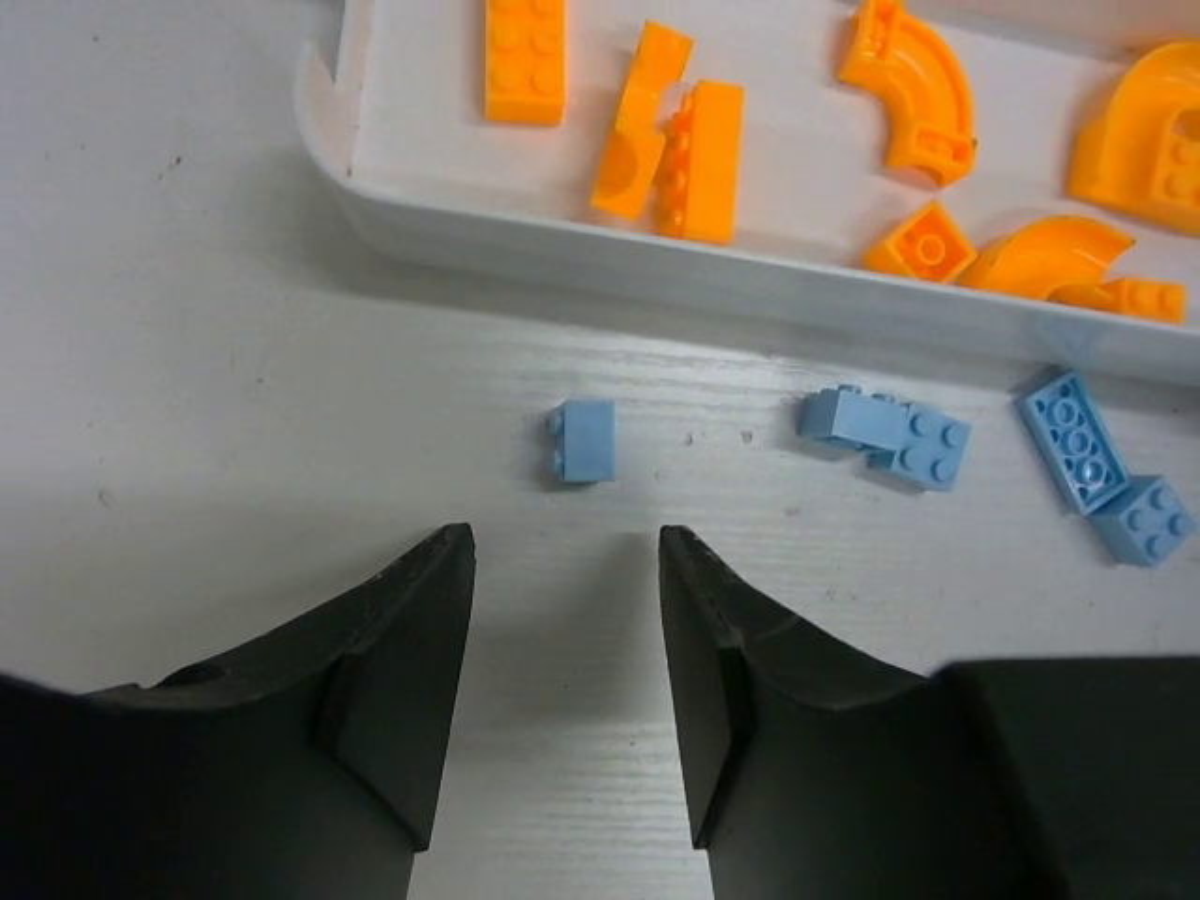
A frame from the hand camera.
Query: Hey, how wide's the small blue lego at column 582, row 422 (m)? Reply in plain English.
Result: The small blue lego at column 582, row 422 has a width of 0.011 meters.
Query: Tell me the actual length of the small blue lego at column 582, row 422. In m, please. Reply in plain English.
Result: The object referred to as the small blue lego at column 582, row 422 is roughly 0.016 meters long.
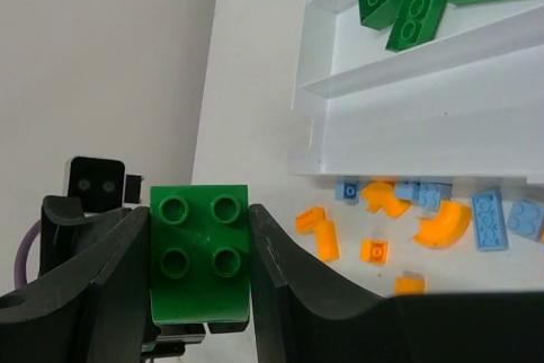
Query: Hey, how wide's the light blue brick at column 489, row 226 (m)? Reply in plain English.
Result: The light blue brick at column 489, row 226 has a width of 0.016 meters.
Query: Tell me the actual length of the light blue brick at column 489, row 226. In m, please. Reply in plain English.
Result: The object referred to as the light blue brick at column 489, row 226 is roughly 0.032 meters long.
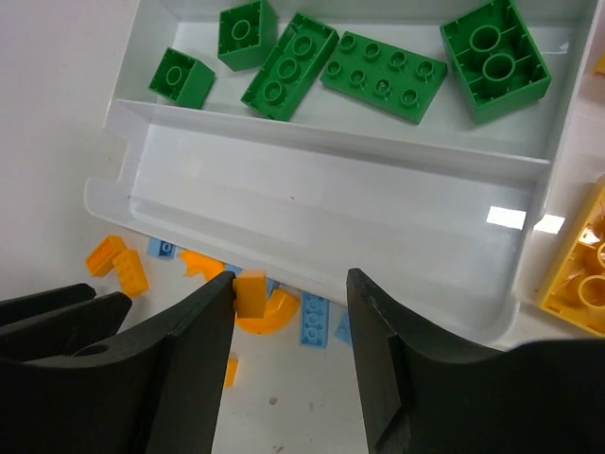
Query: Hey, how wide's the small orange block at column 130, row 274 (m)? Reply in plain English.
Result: The small orange block at column 130, row 274 has a width of 0.019 meters.
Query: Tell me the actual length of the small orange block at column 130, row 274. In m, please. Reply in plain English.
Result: The object referred to as the small orange block at column 130, row 274 is roughly 0.033 meters long.
